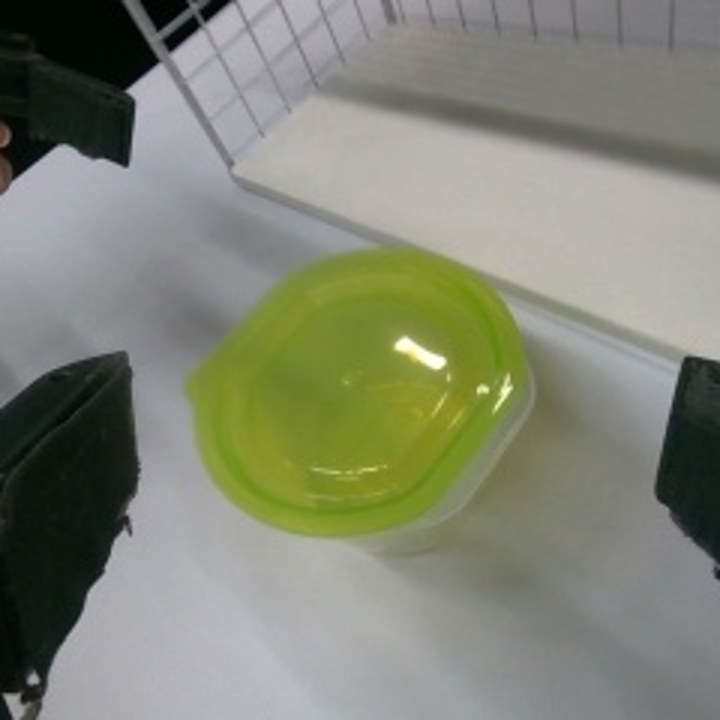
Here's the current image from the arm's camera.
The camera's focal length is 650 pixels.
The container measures 4.0 inches across.
